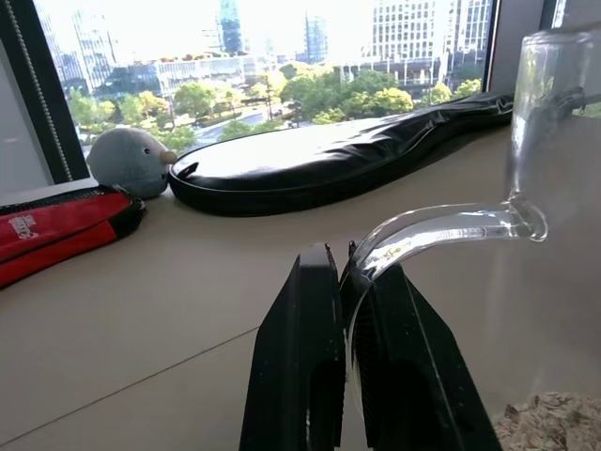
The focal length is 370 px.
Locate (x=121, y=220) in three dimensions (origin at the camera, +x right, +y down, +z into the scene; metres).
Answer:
(-0.141, -0.003, 0.277)

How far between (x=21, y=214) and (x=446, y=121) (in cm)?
39.9

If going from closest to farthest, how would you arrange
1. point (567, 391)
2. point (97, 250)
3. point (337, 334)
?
point (337, 334), point (567, 391), point (97, 250)

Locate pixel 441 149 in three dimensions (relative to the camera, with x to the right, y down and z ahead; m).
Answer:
(0.144, -0.080, 0.396)

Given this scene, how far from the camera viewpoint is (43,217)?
26.8 cm

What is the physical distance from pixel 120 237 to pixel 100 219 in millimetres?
19

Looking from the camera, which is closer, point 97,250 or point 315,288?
point 315,288

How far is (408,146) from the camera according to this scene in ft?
1.184

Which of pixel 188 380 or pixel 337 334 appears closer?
pixel 337 334

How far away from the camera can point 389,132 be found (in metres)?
0.367

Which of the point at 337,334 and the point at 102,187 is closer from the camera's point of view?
the point at 337,334

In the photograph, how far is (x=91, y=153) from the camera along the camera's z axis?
0.330 metres

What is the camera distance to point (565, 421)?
4.41 inches

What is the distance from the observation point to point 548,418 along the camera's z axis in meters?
0.113

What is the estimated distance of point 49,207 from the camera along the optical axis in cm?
28.5

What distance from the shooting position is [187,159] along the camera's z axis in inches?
14.70

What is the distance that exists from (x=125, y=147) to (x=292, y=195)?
0.545ft

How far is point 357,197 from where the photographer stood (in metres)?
0.310

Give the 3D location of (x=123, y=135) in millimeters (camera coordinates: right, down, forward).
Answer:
(-170, -82, 337)

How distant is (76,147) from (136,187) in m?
0.341

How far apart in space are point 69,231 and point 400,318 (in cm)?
26.4

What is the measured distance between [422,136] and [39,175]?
0.592m

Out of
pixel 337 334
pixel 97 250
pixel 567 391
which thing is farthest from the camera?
pixel 97 250
